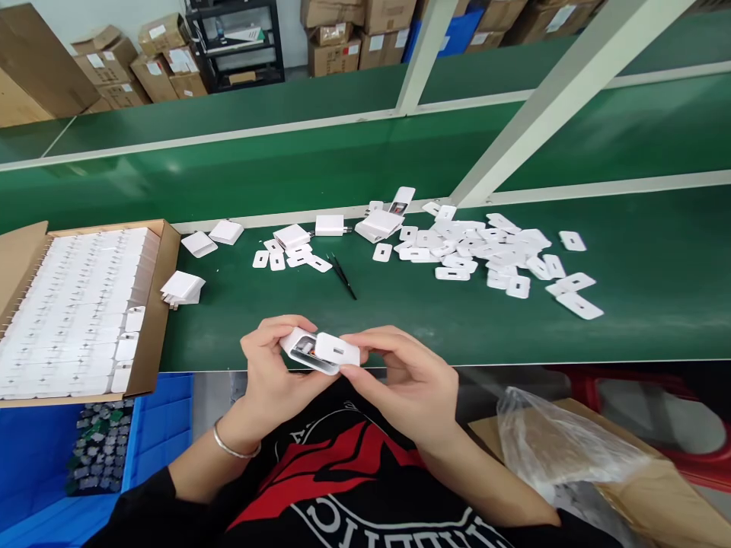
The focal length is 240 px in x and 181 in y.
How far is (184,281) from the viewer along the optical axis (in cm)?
31.9

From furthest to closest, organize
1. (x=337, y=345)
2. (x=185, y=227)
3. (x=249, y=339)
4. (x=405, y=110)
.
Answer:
(x=405, y=110) > (x=185, y=227) > (x=337, y=345) > (x=249, y=339)

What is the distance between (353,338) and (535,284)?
1.225 feet

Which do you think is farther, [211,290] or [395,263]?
[395,263]

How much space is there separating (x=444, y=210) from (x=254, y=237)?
1.210 ft

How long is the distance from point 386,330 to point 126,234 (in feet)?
1.627

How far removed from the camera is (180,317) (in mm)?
340

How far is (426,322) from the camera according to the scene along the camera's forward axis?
415mm

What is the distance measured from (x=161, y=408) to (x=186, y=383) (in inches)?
6.98

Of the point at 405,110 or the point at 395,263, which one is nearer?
the point at 395,263

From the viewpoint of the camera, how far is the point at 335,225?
46.0 centimetres

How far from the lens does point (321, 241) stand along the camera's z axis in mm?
460

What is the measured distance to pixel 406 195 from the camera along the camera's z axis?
486 mm

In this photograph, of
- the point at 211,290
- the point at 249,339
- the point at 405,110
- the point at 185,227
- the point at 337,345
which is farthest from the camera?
the point at 405,110

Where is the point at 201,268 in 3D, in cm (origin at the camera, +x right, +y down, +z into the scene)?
(-30.3, -1.6, 39.4)

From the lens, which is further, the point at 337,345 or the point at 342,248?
the point at 342,248

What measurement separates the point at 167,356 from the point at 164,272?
0.186 meters

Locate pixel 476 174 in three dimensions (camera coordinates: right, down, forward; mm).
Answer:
(168, -213, 479)

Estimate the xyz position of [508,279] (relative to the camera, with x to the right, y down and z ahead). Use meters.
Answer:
(0.208, 0.011, 0.473)

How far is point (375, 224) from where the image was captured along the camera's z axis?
1.421 feet

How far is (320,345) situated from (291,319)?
5.0 centimetres

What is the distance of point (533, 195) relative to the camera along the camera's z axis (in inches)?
23.20

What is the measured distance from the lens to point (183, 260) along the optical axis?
1.296 ft
